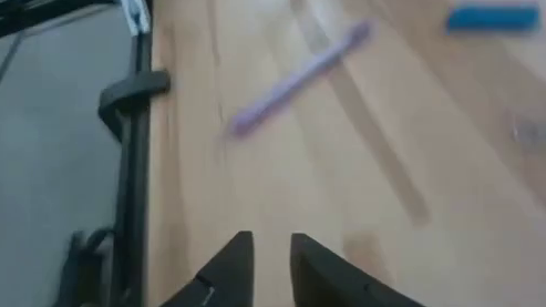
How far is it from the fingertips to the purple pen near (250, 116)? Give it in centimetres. ~13.6 centimeters
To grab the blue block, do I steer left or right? right
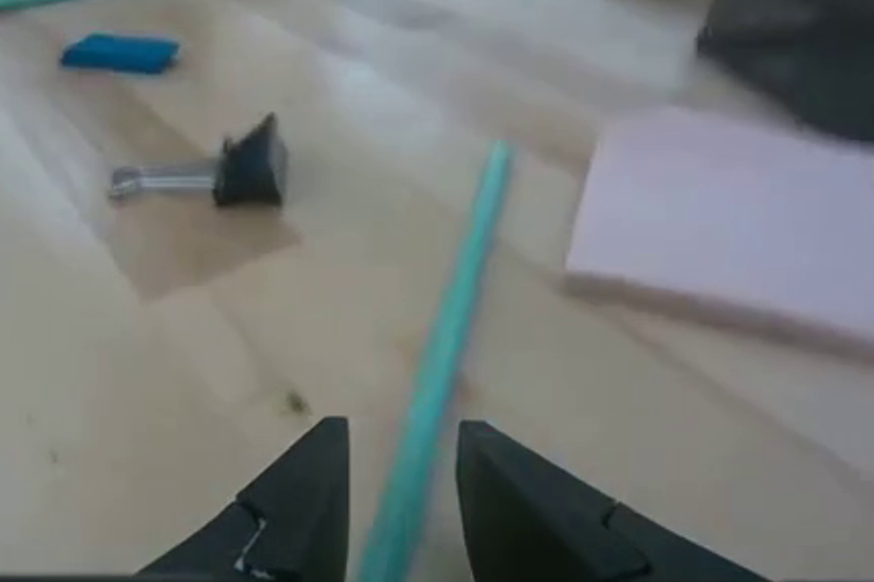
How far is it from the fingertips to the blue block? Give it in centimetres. ~24.1 centimeters
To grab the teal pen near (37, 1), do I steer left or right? left
